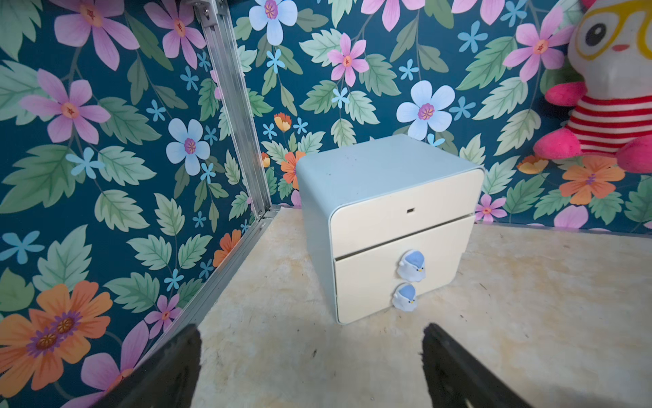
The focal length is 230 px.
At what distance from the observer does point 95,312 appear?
26.7 cm

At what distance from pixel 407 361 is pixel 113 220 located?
375mm

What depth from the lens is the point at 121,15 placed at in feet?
0.91

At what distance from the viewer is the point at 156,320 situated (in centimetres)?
33.3

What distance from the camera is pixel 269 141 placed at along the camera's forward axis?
0.51 m

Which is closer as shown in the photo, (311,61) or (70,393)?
(70,393)

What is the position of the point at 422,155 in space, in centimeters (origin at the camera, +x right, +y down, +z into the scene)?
(12.3, -5.4, 26.6)

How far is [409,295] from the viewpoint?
26.7 cm

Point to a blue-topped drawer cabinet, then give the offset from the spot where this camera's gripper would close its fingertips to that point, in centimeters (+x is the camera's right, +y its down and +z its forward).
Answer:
(387, 226), offset (7.0, -3.1, 13.1)

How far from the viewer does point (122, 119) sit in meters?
0.28

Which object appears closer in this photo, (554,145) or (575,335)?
(575,335)

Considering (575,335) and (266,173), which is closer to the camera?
(575,335)

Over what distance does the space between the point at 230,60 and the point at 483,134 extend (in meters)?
0.46

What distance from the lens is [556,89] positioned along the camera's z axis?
308 mm

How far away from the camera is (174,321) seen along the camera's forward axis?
35.5cm

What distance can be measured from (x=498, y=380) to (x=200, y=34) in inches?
20.57

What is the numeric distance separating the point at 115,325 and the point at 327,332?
26.5 centimetres

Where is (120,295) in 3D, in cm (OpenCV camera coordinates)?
(-25.1, 10.8, 29.1)
